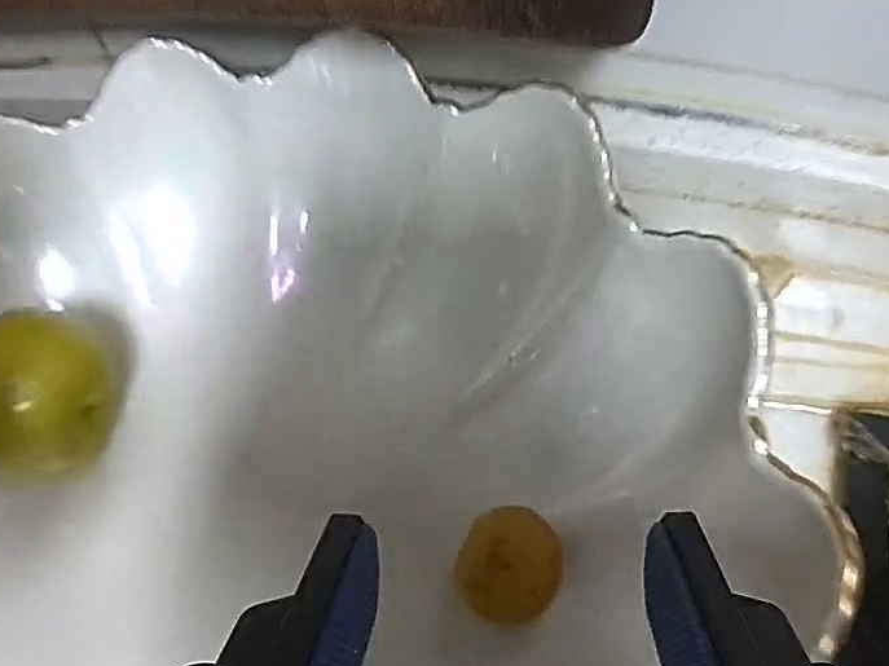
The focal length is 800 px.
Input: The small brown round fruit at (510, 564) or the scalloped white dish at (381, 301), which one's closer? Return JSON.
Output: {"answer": "small brown round fruit"}
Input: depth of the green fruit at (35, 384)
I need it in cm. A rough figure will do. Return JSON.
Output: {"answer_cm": 18}
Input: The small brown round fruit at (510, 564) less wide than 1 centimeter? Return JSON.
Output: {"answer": false}
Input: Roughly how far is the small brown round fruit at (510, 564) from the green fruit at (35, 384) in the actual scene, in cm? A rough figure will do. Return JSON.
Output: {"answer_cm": 13}
